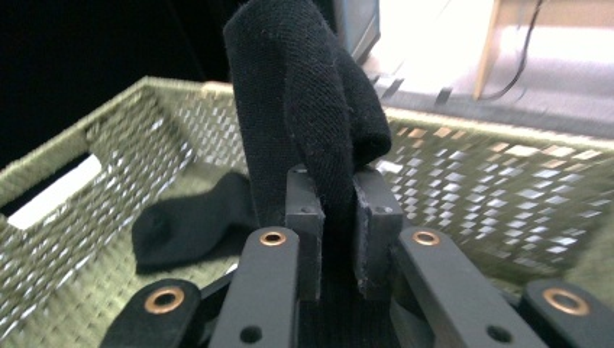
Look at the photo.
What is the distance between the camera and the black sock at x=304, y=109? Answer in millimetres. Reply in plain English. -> The distance between the lens and the black sock at x=304, y=109 is 86 millimetres.
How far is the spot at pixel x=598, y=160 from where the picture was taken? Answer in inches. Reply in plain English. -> From the viewpoint of this photo, the spot at pixel x=598, y=160 is 5.9 inches away.
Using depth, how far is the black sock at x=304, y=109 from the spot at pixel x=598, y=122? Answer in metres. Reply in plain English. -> Between the black sock at x=304, y=109 and the spot at pixel x=598, y=122, the distance is 1.562 metres.
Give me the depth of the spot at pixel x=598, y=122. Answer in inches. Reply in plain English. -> The spot at pixel x=598, y=122 is at a depth of 46.4 inches.
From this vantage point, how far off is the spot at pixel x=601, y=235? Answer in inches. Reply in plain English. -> The depth of the spot at pixel x=601, y=235 is 6.7 inches.
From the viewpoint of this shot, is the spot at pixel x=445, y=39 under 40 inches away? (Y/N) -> N
